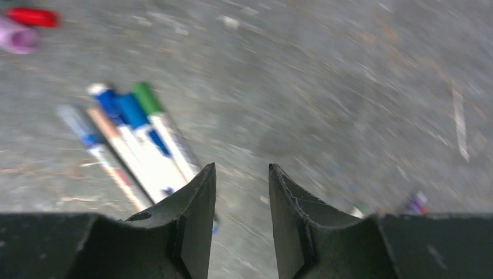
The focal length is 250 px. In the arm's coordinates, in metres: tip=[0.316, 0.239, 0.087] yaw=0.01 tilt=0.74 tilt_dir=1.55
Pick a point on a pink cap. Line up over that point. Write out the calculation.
Pink cap: pixel (19, 38)
Going straight down, the gripper lands at: (241, 146)
Gap right in the image ~ -0.178 m
Gap up in the image ~ 0.091 m
Image right, in the arm's axes = (cos(yaw), sin(yaw)) = (cos(0.01), sin(0.01)) = (1.000, 0.010)
Image up, in the arm's axes = (-sin(yaw), cos(yaw)) = (-0.010, 1.000)
Move = gap right * image right + gap up * image up = -0.178 * (1.000, 0.010) + 0.091 * (-0.010, 1.000) = (-0.179, 0.089) m
New position = tip + move = (0.316, 0.239) + (-0.179, 0.089) = (0.137, 0.328) m
Length of the move = sqrt((-0.179)**2 + 0.089**2) = 0.200 m
Already lined up (within 0.02 m)? 0.200 >= 0.02, so no
